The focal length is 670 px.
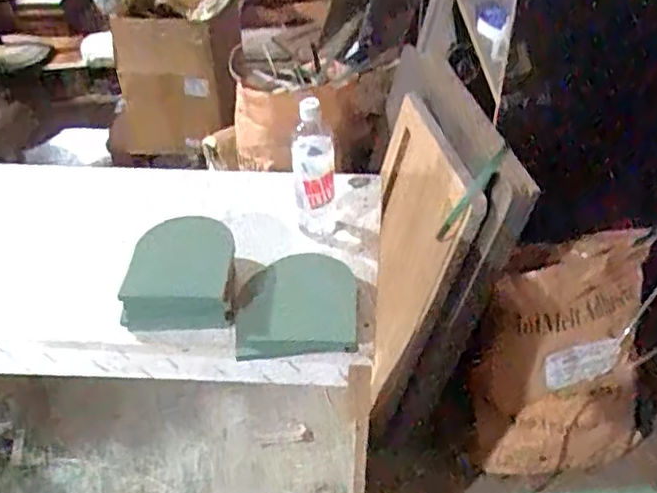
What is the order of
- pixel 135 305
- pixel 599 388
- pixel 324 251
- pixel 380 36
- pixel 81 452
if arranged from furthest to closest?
pixel 380 36 > pixel 81 452 > pixel 599 388 > pixel 324 251 > pixel 135 305

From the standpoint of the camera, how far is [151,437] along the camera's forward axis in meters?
1.678

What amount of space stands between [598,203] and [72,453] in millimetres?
1373

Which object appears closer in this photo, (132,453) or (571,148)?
(571,148)

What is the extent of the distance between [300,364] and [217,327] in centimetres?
33.9

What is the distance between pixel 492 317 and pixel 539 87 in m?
0.476

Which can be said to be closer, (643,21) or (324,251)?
(324,251)

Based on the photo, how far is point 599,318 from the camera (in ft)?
4.616

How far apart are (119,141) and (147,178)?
1635mm

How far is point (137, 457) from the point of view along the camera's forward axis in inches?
65.64

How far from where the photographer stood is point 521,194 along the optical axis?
118.8 centimetres

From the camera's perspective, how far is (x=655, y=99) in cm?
129.7

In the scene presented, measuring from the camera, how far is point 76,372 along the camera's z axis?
50.88 inches

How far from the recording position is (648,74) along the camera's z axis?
4.192 ft

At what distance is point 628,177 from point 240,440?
1104 mm

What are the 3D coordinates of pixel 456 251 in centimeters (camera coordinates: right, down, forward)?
(24.7, 1.0, 129.2)

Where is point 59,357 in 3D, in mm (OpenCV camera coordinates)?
(-514, 212, 1266)

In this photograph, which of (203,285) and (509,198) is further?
(509,198)

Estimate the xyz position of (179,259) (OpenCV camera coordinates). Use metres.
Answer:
(-0.216, 0.019, 0.964)

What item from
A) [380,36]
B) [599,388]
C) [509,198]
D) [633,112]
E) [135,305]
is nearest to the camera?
[135,305]

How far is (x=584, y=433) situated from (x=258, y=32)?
2.028 meters

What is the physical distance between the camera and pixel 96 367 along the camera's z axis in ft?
4.209

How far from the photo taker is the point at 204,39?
2433mm
